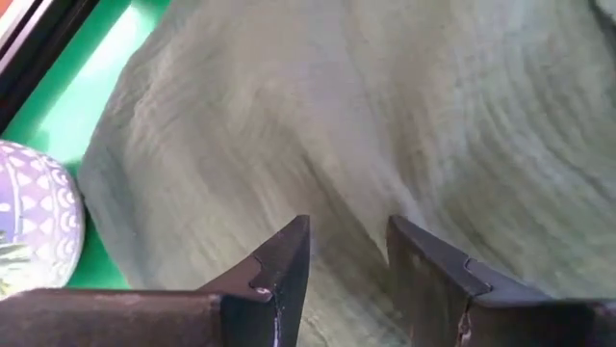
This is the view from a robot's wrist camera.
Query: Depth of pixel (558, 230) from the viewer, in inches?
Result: approximately 4 inches
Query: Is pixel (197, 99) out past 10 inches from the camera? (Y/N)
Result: N
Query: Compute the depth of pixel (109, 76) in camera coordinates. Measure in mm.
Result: approximately 175 millimetres
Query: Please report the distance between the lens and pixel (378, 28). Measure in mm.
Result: approximately 122 millimetres
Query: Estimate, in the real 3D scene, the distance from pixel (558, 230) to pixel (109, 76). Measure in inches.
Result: approximately 9 inches
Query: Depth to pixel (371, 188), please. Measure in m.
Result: approximately 0.11 metres
